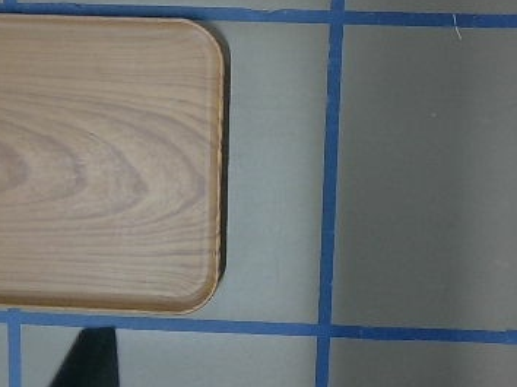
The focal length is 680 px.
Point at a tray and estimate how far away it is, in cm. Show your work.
Pixel: (10, 161)
Endpoints: (12, 304), (21, 17)
Span in pixels = √((21 - 12)² + (304 - 17)²) = 287 px
Physical span ≈ 22.4 cm
Depth = focal length × physical span / span in pixels = 680 × 22.4 / 287 = 53.1 cm
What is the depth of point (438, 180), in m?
0.507
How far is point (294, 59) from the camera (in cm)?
50.1
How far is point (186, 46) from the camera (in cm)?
50.0
